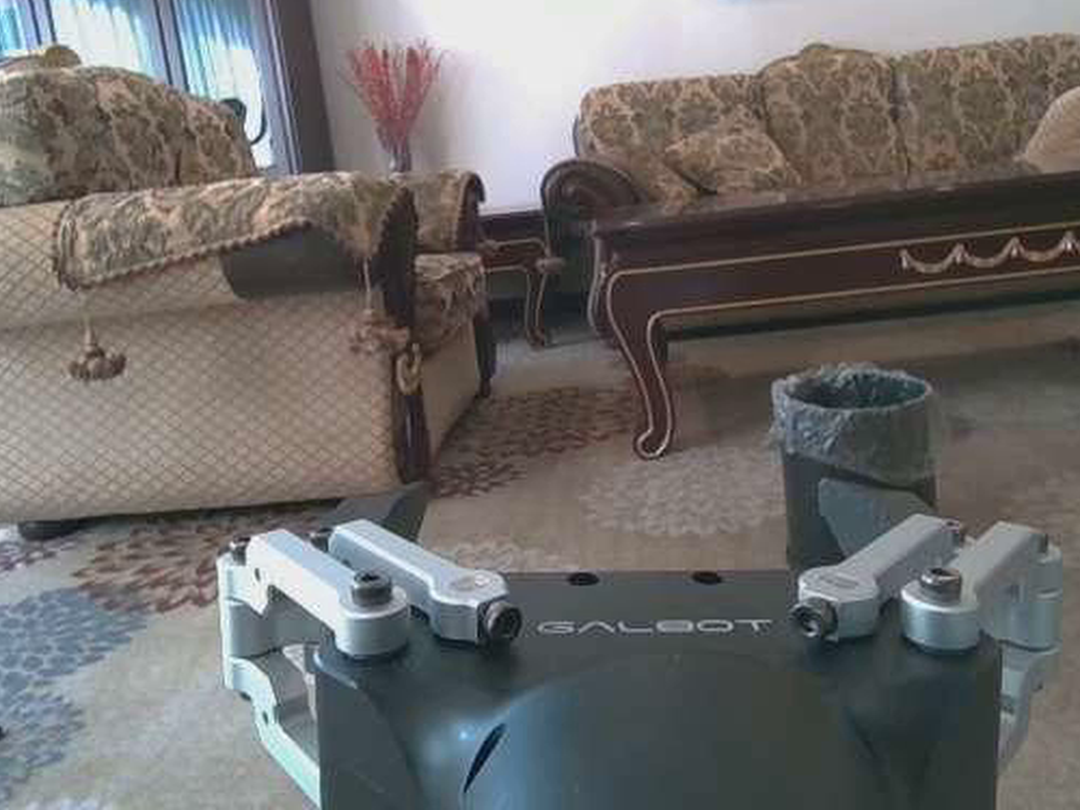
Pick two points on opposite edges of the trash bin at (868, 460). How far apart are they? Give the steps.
Actual span ≈ 19.8 cm
Opposite edges: (783, 471), (931, 453)
Span in pixels = √((931 − 783)² + (471 − 453)²) = 149 px
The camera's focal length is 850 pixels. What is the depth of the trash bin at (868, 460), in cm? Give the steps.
Depth = focal length × actual span / span in pixels = 850 × 19.8 / 149 = 113.0 cm
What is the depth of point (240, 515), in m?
1.737
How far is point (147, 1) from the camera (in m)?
3.371
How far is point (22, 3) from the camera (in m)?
3.416
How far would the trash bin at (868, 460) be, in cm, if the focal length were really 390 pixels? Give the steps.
Depth = focal length × actual span / span in pixels = 390 × 19.8 / 149 = 51.8 cm
